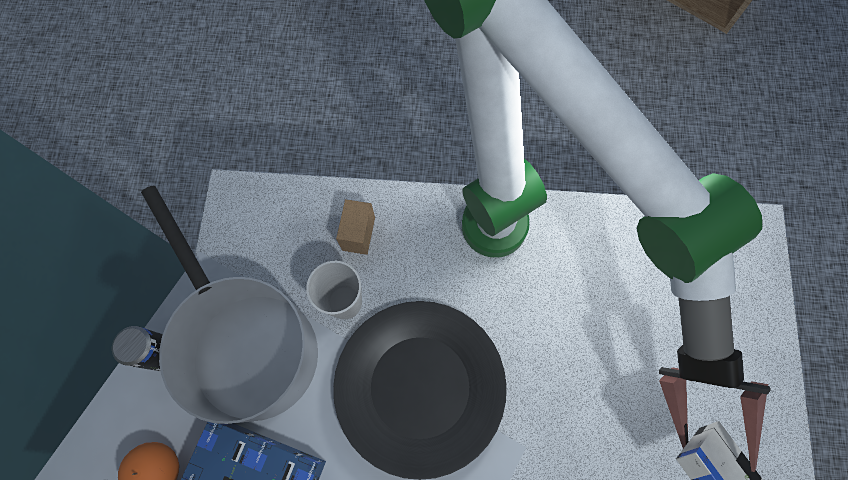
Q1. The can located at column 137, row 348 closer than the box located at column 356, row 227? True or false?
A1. true

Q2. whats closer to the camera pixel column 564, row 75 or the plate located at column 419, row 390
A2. pixel column 564, row 75

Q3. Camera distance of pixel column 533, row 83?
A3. 56.4 cm

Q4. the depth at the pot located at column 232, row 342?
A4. 91.2 cm

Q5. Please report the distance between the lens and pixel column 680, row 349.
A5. 66.7 cm

